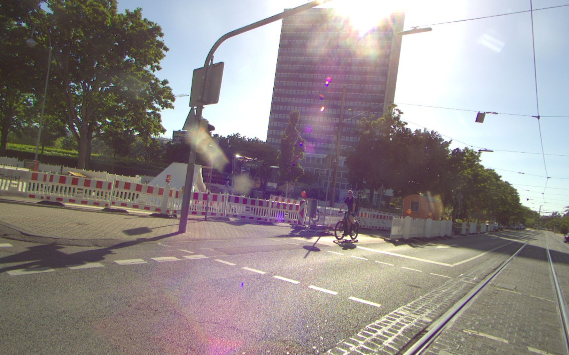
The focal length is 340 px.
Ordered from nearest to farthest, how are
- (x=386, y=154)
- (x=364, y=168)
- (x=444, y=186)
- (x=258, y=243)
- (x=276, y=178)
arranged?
(x=258, y=243) → (x=276, y=178) → (x=386, y=154) → (x=364, y=168) → (x=444, y=186)

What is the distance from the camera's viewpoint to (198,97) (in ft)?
33.7

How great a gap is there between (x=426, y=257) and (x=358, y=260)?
3813 millimetres

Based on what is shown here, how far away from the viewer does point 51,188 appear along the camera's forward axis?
58.2 ft

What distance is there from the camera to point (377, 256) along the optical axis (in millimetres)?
10008

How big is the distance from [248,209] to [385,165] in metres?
14.5

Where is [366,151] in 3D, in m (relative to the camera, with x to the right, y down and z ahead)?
(7.33, -2.25, 30.71)

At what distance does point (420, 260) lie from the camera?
10.3m

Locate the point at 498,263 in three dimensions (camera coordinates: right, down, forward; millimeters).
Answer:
(7921, 3060, 12650)

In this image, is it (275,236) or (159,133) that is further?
(159,133)

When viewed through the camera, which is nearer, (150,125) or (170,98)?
(170,98)

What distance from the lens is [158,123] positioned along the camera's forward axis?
31.9 m

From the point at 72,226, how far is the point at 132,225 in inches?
65.7

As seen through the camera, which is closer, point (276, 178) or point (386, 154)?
point (276, 178)

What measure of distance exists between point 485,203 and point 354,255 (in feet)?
258

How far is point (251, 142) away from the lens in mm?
55187

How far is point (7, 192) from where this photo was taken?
1191 cm

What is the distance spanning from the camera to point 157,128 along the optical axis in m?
29.1

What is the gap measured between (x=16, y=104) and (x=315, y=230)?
104 feet

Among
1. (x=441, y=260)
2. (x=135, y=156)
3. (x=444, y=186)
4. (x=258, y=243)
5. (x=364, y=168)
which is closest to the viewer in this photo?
(x=258, y=243)

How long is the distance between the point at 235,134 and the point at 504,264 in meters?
49.4

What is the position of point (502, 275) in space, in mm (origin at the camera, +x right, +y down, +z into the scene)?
(6202, 2693, 9744)

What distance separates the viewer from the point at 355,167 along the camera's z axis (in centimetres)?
3075
